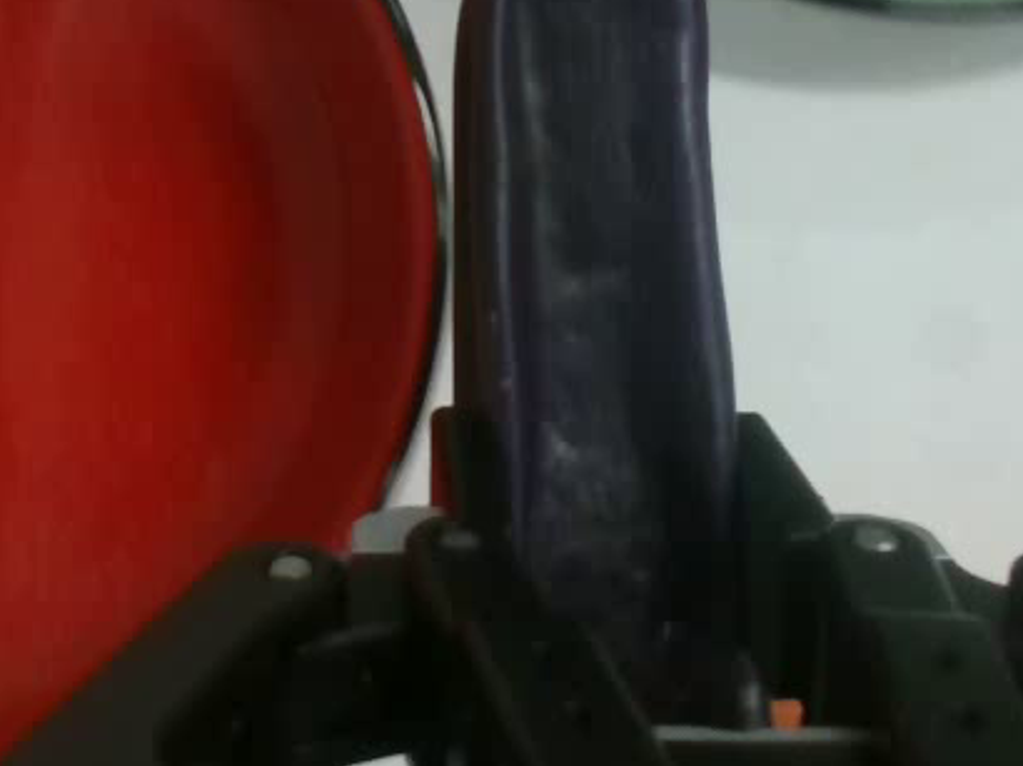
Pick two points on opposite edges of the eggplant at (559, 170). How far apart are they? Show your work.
Physical size ≈ 2.9 cm
Edge pixels: (460, 172), (710, 169)
Apparent size = √((710 - 460)² + (172 - 169)²) = 250 px
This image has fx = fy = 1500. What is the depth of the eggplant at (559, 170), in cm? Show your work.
Depth = focal length · physical size / apparent size = 1500 · 2.9 / 250 = 17.4 cm
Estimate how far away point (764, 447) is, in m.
0.171
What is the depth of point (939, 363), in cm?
31.6
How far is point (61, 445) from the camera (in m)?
0.328
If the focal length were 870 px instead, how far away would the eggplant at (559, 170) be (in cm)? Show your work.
Depth = focal length · physical size / apparent size = 870 · 2.9 / 250 = 10.1 cm
